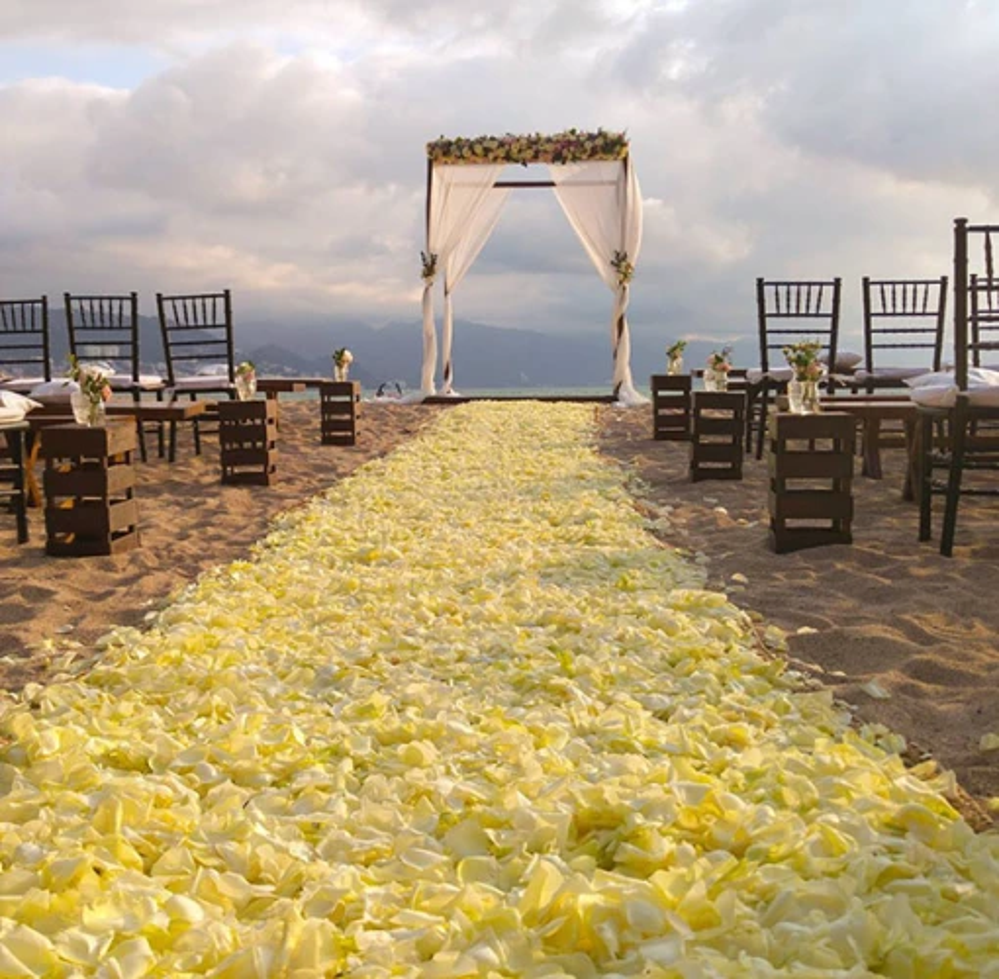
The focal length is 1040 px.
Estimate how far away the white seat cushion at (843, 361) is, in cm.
818.0
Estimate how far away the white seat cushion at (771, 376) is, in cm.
738.7
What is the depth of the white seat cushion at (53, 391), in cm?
697.7
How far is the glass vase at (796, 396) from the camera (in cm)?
452.7
